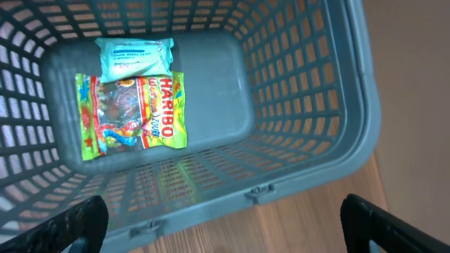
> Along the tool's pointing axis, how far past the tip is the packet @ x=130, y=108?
Roughly 28.3 cm
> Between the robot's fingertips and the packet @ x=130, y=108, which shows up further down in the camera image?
The robot's fingertips
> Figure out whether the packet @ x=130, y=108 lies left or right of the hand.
Left
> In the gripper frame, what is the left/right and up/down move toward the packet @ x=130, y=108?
Left: 15.8 cm, then down: 6.7 cm
